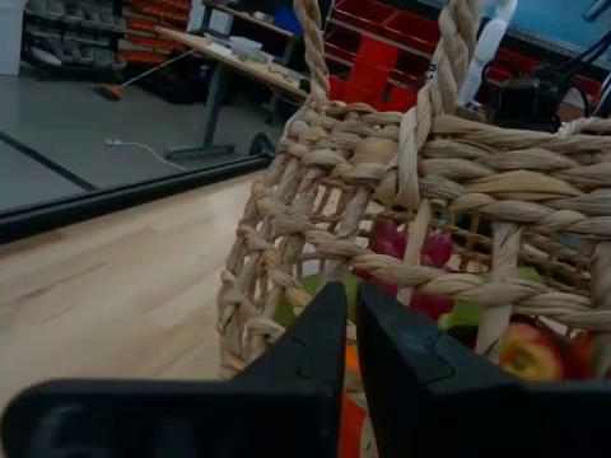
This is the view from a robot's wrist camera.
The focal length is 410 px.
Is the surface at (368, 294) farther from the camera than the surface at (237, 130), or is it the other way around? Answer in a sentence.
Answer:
Of the surface at (368, 294) and the surface at (237, 130), the more remote from the camera is the surface at (237, 130).
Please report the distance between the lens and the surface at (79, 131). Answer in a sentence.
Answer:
The surface at (79, 131) lies at roughly 2.95 metres from the camera.
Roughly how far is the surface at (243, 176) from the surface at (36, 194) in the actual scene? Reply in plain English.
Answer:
Straight-line distance, the surface at (243, 176) to the surface at (36, 194): 1.88 metres.
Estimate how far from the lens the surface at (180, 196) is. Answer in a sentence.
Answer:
Judging by eye, the surface at (180, 196) is 0.52 metres from the camera.
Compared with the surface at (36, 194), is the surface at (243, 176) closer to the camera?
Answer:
Yes.
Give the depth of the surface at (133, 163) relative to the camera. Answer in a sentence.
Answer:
The estimated depth of the surface at (133, 163) from the camera is 2.77 metres.
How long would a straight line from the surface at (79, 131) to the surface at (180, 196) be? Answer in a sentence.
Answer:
The distance of the surface at (79, 131) from the surface at (180, 196) is about 2.90 metres.
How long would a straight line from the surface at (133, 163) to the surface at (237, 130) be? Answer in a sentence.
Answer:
The direct distance between the surface at (133, 163) and the surface at (237, 130) works out to 1.56 metres.
